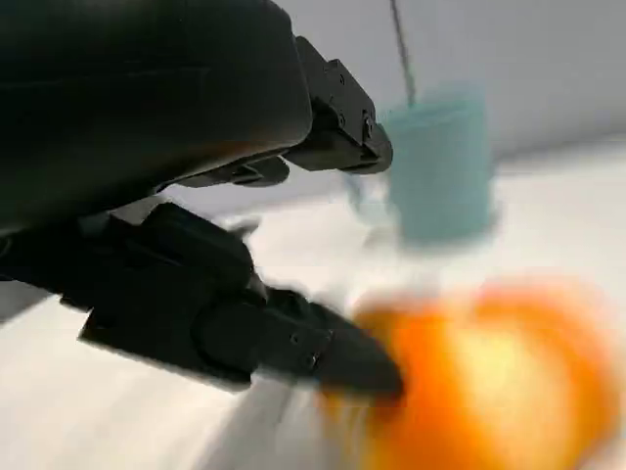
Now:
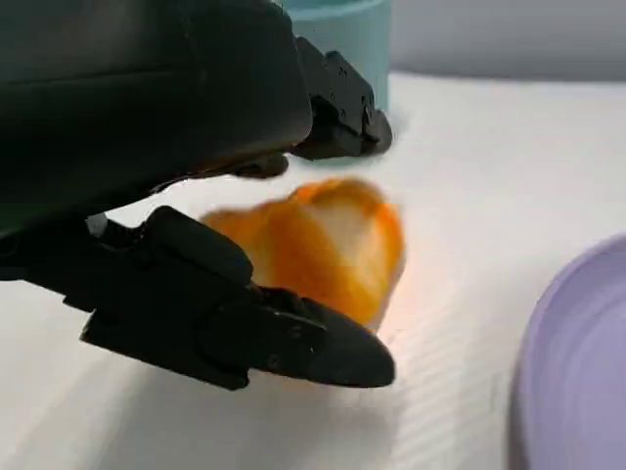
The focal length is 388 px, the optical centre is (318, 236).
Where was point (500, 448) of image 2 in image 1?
out of view
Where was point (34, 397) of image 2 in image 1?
out of view
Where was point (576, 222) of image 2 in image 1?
out of view
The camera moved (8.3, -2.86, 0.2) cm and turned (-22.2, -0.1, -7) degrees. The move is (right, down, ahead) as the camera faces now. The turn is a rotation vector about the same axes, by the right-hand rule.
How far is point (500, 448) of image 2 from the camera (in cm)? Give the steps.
Same point in image 1: out of view, so can't triangulate
Estimated depth ≈ 13.4 cm
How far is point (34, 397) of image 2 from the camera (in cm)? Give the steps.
Same point in image 1: out of view, so can't triangulate
Estimated depth ≈ 17.7 cm
